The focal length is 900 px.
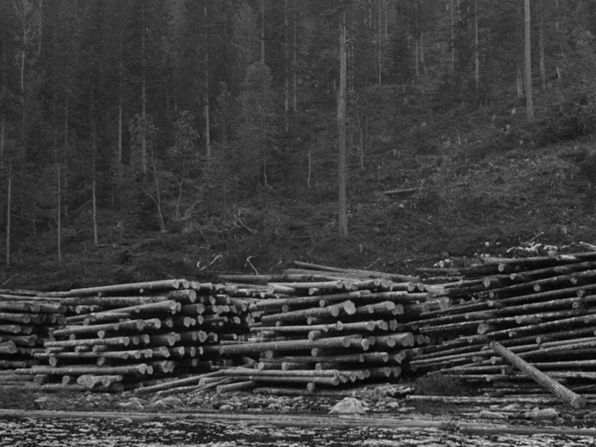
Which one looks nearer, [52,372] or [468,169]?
[52,372]

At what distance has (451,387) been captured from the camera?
17259 mm

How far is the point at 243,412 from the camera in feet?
55.0

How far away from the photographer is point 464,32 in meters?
55.1

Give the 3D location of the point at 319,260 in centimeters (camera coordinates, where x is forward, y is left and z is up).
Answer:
(3590, -85, -147)

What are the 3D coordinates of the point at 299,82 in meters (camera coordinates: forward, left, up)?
(60.23, -0.13, 9.46)

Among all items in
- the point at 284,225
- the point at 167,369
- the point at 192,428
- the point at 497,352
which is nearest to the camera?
the point at 192,428

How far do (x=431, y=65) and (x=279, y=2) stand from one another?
11912mm

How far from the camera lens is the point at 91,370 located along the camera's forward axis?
21.2 m

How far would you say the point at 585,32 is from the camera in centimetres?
4742

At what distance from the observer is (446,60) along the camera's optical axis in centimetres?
6039

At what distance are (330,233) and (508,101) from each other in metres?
17.5

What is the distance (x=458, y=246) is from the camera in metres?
33.9

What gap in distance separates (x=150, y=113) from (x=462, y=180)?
22.9 meters

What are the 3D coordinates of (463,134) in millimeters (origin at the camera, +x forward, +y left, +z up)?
(48250, -9004, 4862)

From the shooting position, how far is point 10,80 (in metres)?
56.4

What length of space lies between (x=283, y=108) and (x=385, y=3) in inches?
790

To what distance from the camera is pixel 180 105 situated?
57551 mm

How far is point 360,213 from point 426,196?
3.16 meters

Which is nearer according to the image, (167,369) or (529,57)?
(167,369)

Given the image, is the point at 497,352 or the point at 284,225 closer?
the point at 497,352

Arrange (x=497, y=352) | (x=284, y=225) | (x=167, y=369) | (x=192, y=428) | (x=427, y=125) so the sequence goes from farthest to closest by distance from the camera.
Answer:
1. (x=427, y=125)
2. (x=284, y=225)
3. (x=167, y=369)
4. (x=497, y=352)
5. (x=192, y=428)

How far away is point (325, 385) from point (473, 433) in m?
6.19
